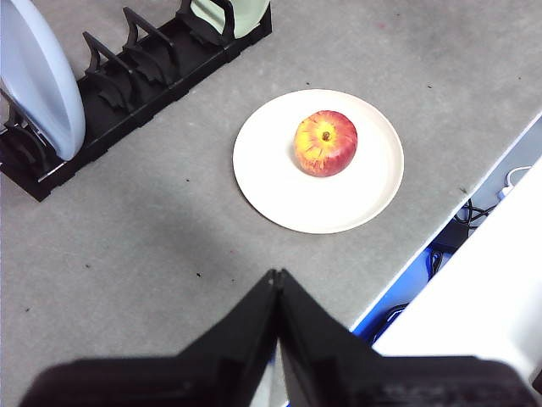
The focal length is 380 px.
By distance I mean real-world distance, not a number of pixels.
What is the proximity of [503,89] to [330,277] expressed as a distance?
353mm

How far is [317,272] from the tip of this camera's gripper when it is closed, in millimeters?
302

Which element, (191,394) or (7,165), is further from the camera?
(7,165)

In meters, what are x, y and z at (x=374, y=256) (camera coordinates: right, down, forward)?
(0.107, 0.058, 0.423)

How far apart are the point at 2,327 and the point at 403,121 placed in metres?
0.523

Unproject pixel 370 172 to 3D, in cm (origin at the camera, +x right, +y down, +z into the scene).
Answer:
(11.2, -3.8, 46.3)

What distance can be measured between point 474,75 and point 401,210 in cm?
23.9

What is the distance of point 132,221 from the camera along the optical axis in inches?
17.89

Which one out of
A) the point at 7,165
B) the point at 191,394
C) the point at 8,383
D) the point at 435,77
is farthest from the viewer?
the point at 435,77

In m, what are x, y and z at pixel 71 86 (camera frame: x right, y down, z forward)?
(-0.203, -0.116, 0.382)

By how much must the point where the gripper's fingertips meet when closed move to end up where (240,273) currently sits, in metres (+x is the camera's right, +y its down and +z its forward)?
(-0.041, 0.047, 0.299)

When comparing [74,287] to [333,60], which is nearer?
[74,287]

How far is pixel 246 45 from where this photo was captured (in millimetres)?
569

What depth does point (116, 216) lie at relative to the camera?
459 mm

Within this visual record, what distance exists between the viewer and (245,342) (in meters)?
0.084

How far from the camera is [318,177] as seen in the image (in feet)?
1.528

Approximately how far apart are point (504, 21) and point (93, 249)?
65.0 centimetres

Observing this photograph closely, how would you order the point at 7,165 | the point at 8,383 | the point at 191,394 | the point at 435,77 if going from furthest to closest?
the point at 435,77 > the point at 7,165 > the point at 8,383 > the point at 191,394

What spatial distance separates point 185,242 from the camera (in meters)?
0.440

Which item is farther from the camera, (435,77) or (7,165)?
(435,77)

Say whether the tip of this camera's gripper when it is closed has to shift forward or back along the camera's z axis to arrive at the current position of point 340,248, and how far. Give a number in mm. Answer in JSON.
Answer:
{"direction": "forward", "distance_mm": 307}

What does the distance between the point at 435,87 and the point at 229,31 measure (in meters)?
0.295

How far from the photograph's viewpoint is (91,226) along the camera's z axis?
1.488ft

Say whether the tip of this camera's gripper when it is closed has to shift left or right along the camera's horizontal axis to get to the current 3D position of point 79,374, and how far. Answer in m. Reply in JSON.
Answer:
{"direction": "left", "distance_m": 0.029}

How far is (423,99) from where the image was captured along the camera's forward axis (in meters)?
0.517

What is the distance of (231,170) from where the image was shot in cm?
48.1

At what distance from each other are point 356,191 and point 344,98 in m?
0.139
